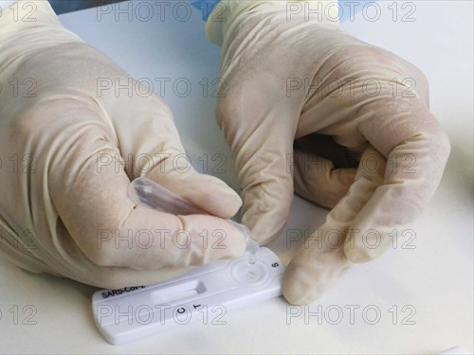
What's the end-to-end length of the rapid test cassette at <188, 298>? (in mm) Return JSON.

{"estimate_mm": 66}

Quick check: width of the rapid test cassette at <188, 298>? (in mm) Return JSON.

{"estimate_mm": 17}

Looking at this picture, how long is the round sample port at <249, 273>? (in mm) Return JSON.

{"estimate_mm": 13}

